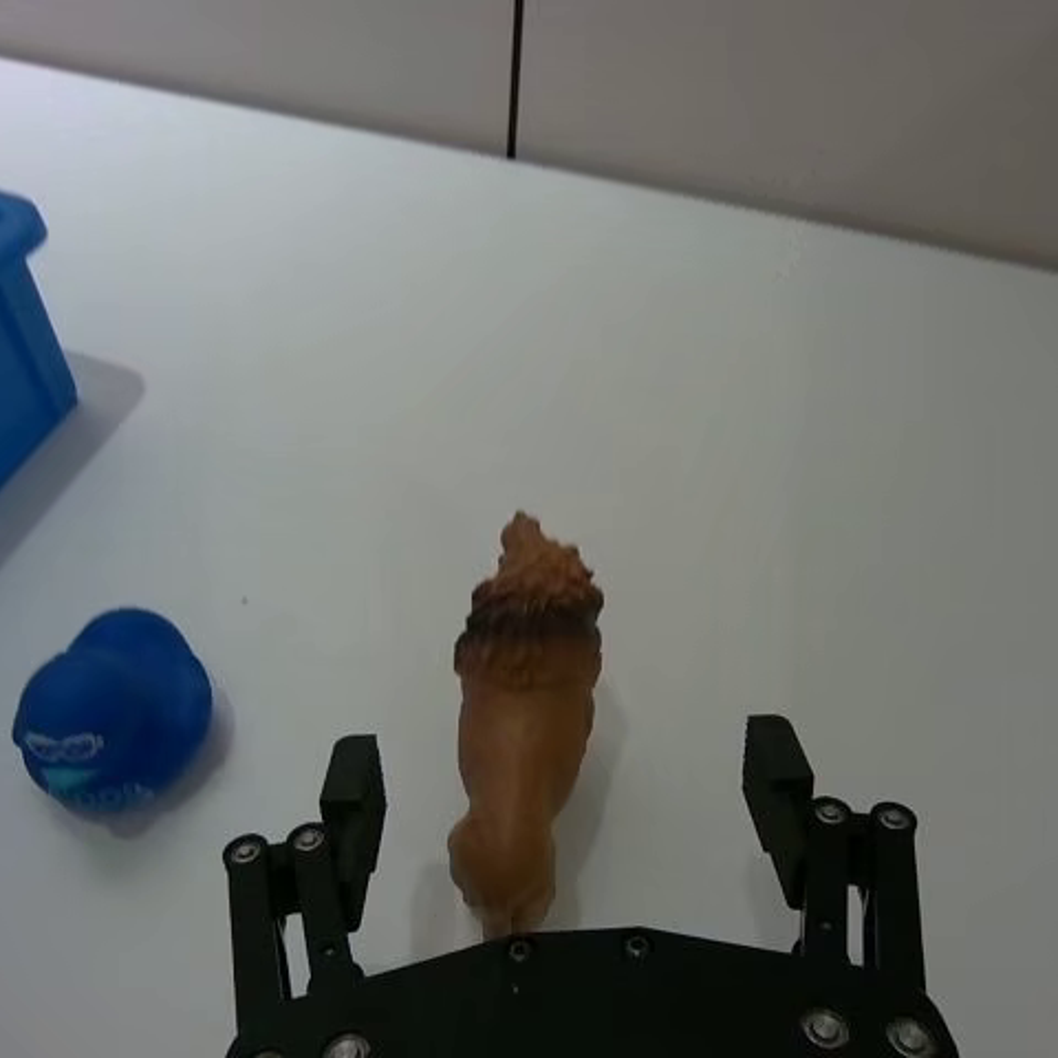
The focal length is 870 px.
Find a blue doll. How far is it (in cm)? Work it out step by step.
Location: (113, 710)
Edges: (41, 785), (190, 648)
Size in pixels = √((190 − 41)² + (785 − 648)²) = 202 px
Real size ≈ 4.6 cm
Distance = focal length × real size / size in pixels = 870 × 4.6 / 202 = 19.8 cm
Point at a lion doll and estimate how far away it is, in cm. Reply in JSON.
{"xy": [525, 715], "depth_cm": 18.2}
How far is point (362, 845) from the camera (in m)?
0.15
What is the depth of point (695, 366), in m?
0.35
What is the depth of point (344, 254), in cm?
37.9
